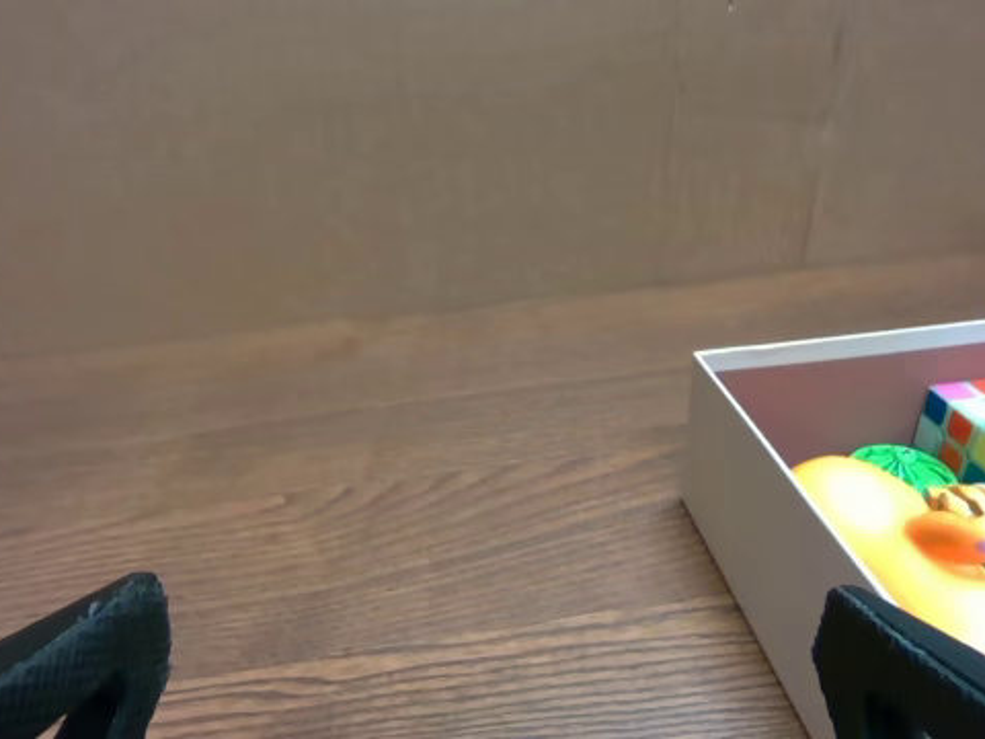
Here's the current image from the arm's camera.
> What's the approach-axis offset to the orange toy at (926,547) from the fingertips? No need to be exact.
5 inches in the pointing direction.
> In which lateral direction, left or right, does the orange toy at (926,547) sit relative to the gripper?
Going by the photo, right.
> Give me the side offset to the colour cube, measured from the fingertips. No need to be exact.
Looks like 9 inches right.
> What's the remaining forward stroke to the colour cube? No need to be exact.
8 inches from the fingertips.
